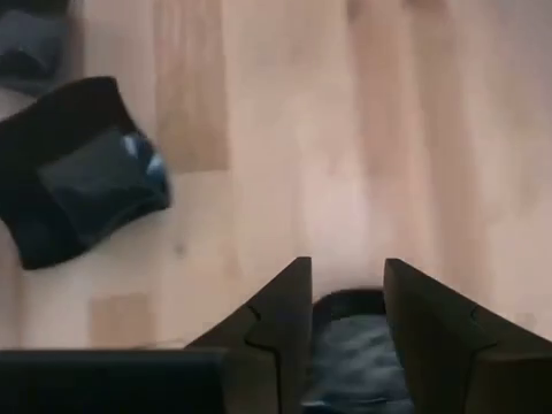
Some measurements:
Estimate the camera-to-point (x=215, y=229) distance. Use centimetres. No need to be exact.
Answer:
24 cm
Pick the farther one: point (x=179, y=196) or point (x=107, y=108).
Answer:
point (x=179, y=196)
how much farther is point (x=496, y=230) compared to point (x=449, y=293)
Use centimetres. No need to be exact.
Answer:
17 cm
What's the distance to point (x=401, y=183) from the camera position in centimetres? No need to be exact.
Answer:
25 cm
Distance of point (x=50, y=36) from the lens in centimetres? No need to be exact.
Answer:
26 cm
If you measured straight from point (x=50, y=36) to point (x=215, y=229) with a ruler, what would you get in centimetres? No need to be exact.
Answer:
17 cm
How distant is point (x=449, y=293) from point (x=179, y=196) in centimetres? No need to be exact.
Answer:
20 cm
